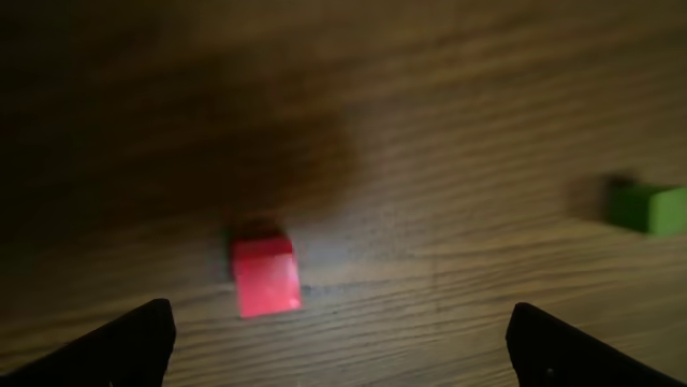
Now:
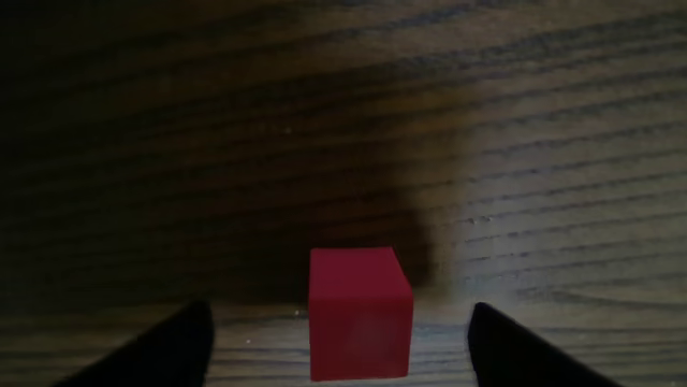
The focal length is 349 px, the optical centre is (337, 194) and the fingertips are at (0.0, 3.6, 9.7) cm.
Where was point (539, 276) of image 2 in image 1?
[385, 245]
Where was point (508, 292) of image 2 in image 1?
[368, 258]
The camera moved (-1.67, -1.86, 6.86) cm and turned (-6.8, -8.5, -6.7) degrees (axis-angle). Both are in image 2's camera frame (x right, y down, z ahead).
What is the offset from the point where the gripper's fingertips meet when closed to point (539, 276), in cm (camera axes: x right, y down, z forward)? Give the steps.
In image 1: (385, 245)
Lens distortion: small
With the camera's turn undone = (385, 245) rotated by (6.8, 8.5, 6.7) degrees = (434, 213)
Disparity in x = 434 - 539 = -105 px
Pixels from centre = 434 - 337 = 97 px
Depth = (focal length * move right - pixels from centre * move ahead) / disparity = (349 * (-1.67) - 97 * 6.86) / (-105) = (-582.83 - 665.42) / (-105) = -1248.25 / (-105) = 11.9 cm
Right of the camera = (x - centre x) * depth / focal length = (539 - 337) * 11.9 / 349 = 6.9 cm
Down from the camera = (y - centre y) * depth / focal length = (276 - 194) * 11.9 / 349 = 2.8 cm
From the fingertips = (right, down, depth) - fingertips = (6.9, 2.8, 11.9) - (0.0, 3.6, 9.7) = (6.9, -0.8, 2.2) cm
Between the fingers? no
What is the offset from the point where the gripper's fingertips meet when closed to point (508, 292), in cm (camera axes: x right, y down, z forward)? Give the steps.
In image 1: (368, 258)
Lens distortion: small
With the camera's turn undone = (368, 258) rotated by (6.8, 8.5, 6.7) degrees = (415, 223)
Disparity in x = 415 - 508 = -93 px
Pixels from centre = 415 - 337 = 78 px
Depth = (focal length * move right - pixels from centre * move ahead) / disparity = (349 * (-1.67) - 78 * 6.86) / (-93) = (-582.83 - 535.08) / (-93) = -1117.91 / (-93) = 12.0 cm
Right of the camera = (x - centre x) * depth / focal length = (508 - 337) * 12.0 / 349 = 5.9 cm
Down from the camera = (y - centre y) * depth / focal length = (292 - 194) * 12.0 / 349 = 3.4 cm
From the fingertips = (right, down, depth) - fingertips = (5.9, 3.4, 12.0) - (0.0, 3.6, 9.7) = (5.9, -0.2, 2.3) cm
Between the fingers? no
